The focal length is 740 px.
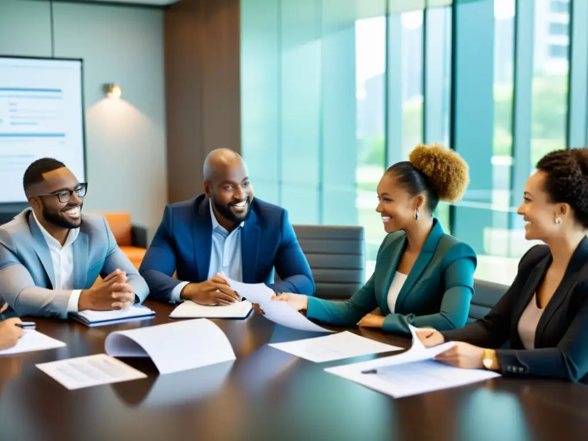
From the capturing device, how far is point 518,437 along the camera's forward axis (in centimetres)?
150

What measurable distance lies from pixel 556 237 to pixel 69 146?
7.29 m

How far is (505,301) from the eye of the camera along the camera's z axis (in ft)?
7.65

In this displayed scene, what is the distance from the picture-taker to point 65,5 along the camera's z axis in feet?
27.5

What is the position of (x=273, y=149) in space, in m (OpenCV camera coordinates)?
(-0.21, -0.72, 7.49)

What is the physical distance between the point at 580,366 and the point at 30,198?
6.79ft

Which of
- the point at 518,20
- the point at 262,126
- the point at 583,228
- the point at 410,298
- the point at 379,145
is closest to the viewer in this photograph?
the point at 583,228

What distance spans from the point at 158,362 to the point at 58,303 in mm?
834

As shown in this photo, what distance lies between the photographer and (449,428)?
156 cm

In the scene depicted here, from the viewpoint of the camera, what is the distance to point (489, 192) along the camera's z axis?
198 inches

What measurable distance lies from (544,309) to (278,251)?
5.21 ft

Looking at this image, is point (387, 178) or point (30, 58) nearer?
point (387, 178)

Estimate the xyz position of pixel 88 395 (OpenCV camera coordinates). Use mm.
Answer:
(-492, 420, 1776)

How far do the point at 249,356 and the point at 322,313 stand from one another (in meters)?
0.56

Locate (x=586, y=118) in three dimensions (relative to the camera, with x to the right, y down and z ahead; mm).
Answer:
(1691, -589, 4285)

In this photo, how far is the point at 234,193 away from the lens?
3311mm

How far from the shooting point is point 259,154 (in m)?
7.54

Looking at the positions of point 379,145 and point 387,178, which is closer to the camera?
point 387,178

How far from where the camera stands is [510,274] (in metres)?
4.95

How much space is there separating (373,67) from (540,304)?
4130 millimetres

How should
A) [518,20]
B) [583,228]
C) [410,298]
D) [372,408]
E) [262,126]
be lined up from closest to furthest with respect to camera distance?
[372,408], [583,228], [410,298], [518,20], [262,126]

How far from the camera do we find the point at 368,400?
5.71 ft
